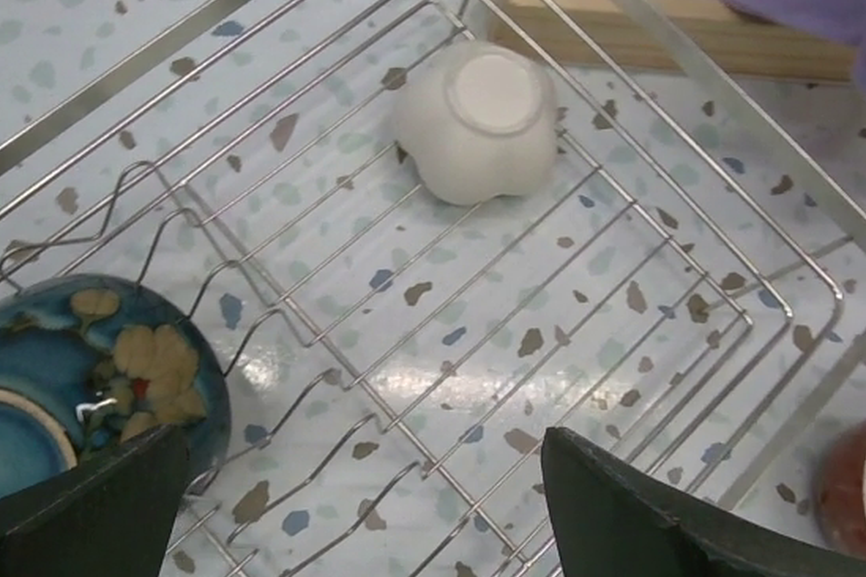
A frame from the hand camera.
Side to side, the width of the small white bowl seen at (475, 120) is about 3.5 inches.
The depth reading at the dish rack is 13.0 inches.
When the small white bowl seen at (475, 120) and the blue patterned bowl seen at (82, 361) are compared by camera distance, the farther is the small white bowl.
